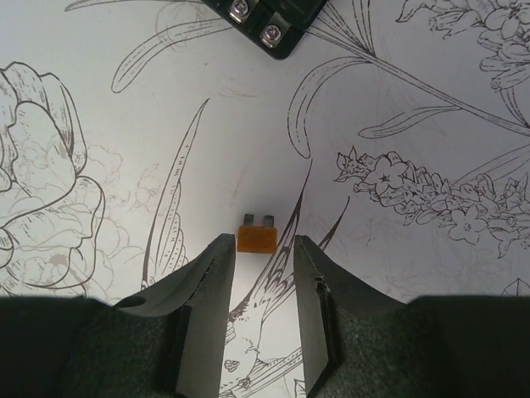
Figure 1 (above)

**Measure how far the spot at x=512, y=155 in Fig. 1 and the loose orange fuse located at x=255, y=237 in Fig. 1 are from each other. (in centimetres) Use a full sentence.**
From the spot at x=512, y=155 in Fig. 1 to the loose orange fuse located at x=255, y=237 in Fig. 1 it is 12.8 centimetres.

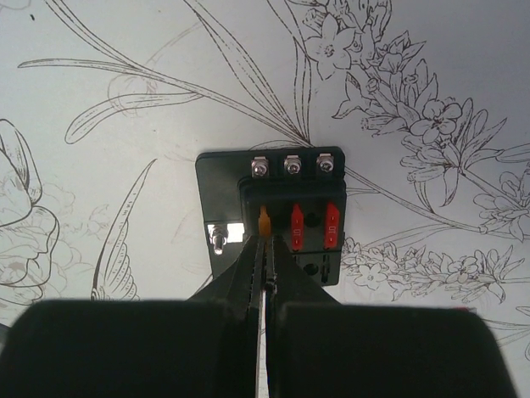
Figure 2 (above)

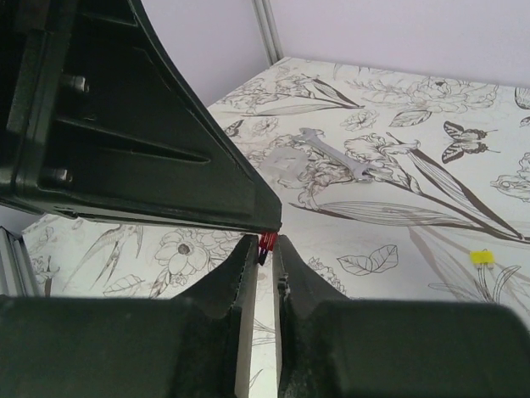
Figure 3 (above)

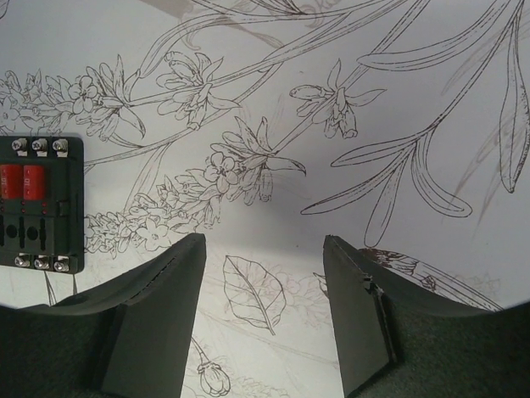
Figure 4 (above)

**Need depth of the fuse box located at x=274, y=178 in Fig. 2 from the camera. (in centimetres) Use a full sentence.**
The fuse box located at x=274, y=178 in Fig. 2 is at a depth of 15.8 centimetres.

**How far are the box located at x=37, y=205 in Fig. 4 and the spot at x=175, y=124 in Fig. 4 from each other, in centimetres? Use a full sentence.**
The spot at x=175, y=124 in Fig. 4 lies at a distance from the box located at x=37, y=205 in Fig. 4 of about 9.3 centimetres.

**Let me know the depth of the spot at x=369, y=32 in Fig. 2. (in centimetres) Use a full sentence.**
Relative to the camera, the spot at x=369, y=32 in Fig. 2 sits at a depth of 13.5 centimetres.

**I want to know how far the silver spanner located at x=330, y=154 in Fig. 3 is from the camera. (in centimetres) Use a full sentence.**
In camera coordinates, the silver spanner located at x=330, y=154 in Fig. 3 has a depth of 51.7 centimetres.

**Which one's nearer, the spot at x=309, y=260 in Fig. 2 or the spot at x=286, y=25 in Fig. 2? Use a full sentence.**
Between the spot at x=286, y=25 in Fig. 2 and the spot at x=309, y=260 in Fig. 2, the nearer to the camera turns out to be the spot at x=286, y=25 in Fig. 2.

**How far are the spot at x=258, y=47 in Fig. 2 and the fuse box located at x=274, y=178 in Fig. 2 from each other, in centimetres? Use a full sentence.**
A string stretched from the spot at x=258, y=47 in Fig. 2 to the fuse box located at x=274, y=178 in Fig. 2 would measure 5.7 centimetres.

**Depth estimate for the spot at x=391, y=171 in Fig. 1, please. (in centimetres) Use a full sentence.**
The distance between the lens and the spot at x=391, y=171 in Fig. 1 is 15.6 centimetres.

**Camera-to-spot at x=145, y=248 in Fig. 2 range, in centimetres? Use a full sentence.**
The distance between the lens and the spot at x=145, y=248 in Fig. 2 is 18.4 centimetres.

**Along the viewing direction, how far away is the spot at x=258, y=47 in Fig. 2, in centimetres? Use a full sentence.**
The spot at x=258, y=47 in Fig. 2 is at a depth of 13.7 centimetres.

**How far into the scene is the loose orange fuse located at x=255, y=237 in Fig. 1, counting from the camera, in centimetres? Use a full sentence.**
The range from the camera to the loose orange fuse located at x=255, y=237 in Fig. 1 is 14.9 centimetres.

